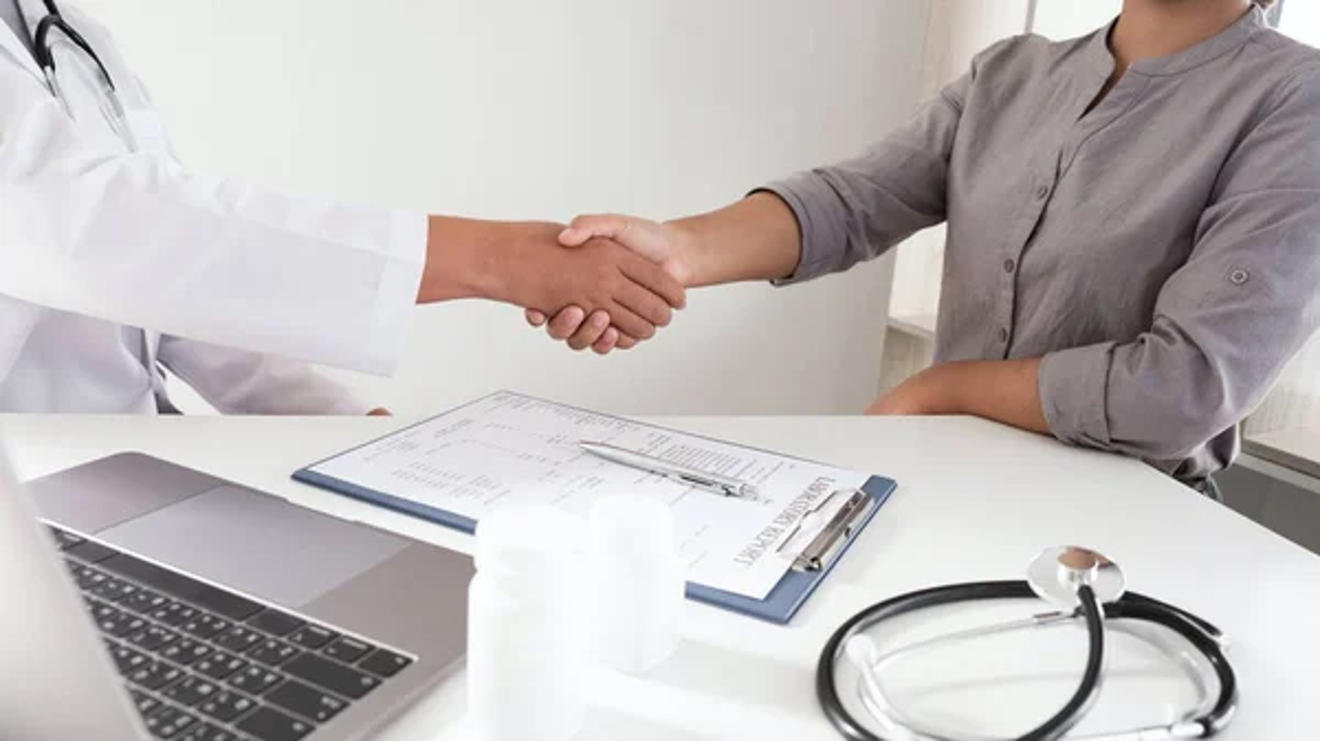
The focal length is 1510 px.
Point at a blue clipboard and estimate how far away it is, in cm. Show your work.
Pixel: (698, 592)
Edges: (293, 478), (839, 557)
Size in the image = √((839 − 293)² + (557 − 478)²) = 552 px
Physical size ≈ 31.0 cm
Depth = focal length × physical size ÷ size in the image = 1510 × 31.0 ÷ 552 = 84.8 cm
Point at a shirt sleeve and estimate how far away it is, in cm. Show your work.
Pixel: (876, 192)
Edges: (777, 282), (973, 75)
Size in the image = √((973 − 777)² + (282 − 75)²) = 285 px
Physical size ≈ 25.4 cm
Depth = focal length × physical size ÷ size in the image = 1510 × 25.4 ÷ 285 = 134.6 cm
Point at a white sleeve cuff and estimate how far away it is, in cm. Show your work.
Pixel: (397, 293)
Edges: (379, 374), (416, 214)
Size in the image = √((416 − 379)² + (374 − 214)²) = 164 px
Physical size ≈ 11.3 cm
Depth = focal length × physical size ÷ size in the image = 1510 × 11.3 ÷ 164 = 104.0 cm
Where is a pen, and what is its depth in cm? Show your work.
Pixel: (672, 471)
Edges: (581, 445), (755, 493)
Size in the image = √((755 − 581)² + (493 − 445)²) = 180 px
Physical size ≈ 11.1 cm
Depth = focal length × physical size ÷ size in the image = 1510 × 11.1 ÷ 180 = 93.1 cm
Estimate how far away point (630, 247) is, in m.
1.302
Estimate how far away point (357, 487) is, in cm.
91.6
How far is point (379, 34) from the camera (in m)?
1.812
